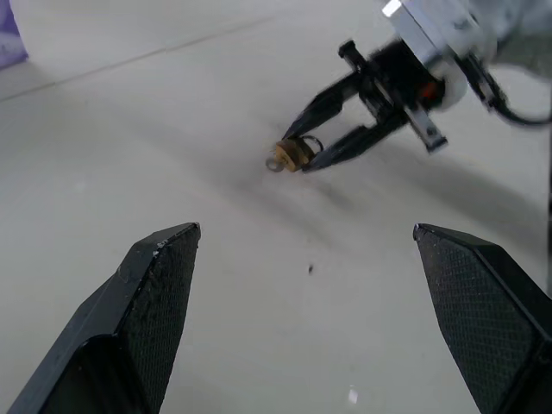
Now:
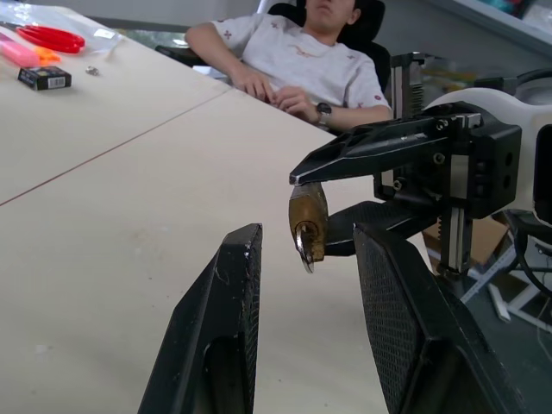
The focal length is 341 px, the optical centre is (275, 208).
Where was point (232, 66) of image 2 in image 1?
out of view
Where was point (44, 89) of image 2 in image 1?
out of view
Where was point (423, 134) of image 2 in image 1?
moved
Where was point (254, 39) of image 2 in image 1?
out of view
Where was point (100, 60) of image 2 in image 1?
out of view
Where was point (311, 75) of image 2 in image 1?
out of view
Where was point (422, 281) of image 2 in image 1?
on the gripper
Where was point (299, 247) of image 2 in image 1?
moved
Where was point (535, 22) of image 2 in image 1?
out of view
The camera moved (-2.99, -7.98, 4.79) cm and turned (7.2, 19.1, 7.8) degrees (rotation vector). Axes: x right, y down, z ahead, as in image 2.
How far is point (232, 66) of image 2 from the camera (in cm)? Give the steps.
Same point in image 1: out of view, so can't triangulate
Depth by eye ~ 89.6 cm
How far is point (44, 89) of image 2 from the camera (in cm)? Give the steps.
Same point in image 1: out of view, so can't triangulate
Depth by eye ~ 40.1 cm
